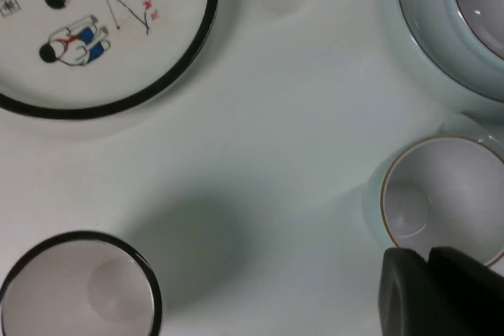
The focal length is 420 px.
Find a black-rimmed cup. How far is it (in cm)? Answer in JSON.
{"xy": [80, 290], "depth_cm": 25.7}
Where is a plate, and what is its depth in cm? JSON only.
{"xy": [95, 54], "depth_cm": 28.8}
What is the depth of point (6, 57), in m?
0.283
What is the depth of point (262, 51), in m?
0.302
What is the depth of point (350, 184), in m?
0.293
